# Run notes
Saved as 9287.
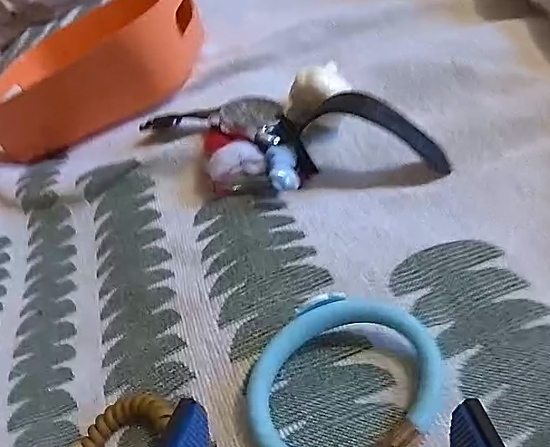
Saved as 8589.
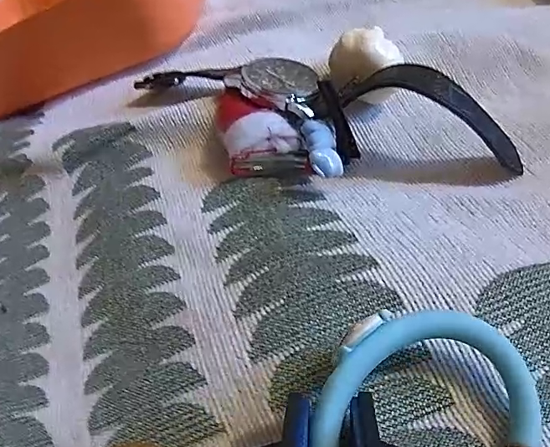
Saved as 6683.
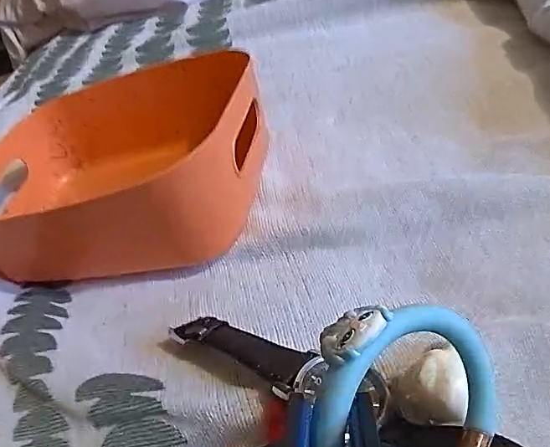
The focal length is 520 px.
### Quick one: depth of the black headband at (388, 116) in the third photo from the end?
~233 mm

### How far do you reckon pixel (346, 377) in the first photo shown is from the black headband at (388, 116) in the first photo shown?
~126 mm

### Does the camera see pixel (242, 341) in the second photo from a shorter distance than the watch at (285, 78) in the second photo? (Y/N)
Y

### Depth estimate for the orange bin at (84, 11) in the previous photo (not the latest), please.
~274 mm

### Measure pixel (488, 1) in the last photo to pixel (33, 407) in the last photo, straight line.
~559 mm

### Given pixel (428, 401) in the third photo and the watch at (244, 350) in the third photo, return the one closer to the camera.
Pixel (428, 401) in the third photo

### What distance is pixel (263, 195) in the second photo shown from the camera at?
~207 mm

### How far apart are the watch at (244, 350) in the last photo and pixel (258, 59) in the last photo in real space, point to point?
~337 mm

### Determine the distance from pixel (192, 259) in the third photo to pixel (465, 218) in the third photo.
~145 mm

